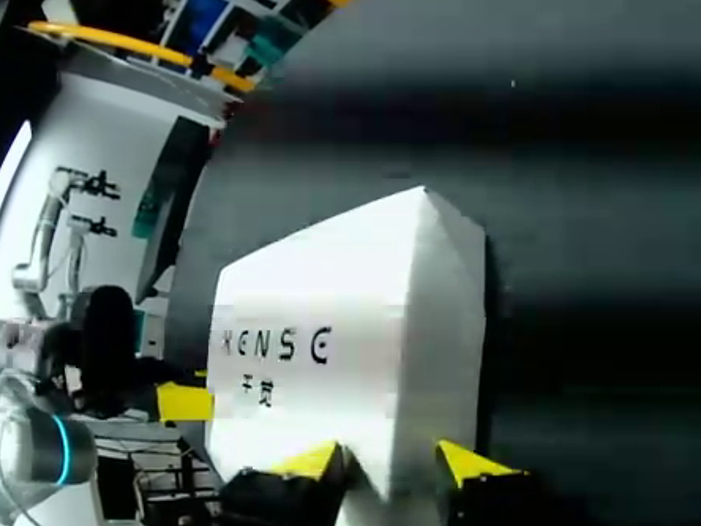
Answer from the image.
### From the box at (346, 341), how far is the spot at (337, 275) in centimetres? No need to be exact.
Somewhere around 3 cm.

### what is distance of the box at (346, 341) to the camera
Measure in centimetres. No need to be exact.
Approximately 12 cm.

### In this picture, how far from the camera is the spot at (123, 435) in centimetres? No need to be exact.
Estimated at 124 cm.

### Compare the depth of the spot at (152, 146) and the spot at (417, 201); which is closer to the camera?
The spot at (417, 201) is nearer the lens.

